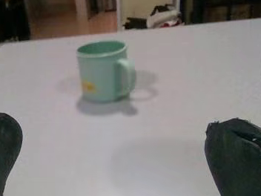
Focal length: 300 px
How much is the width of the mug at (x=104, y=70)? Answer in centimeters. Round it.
8
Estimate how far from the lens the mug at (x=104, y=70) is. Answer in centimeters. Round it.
42
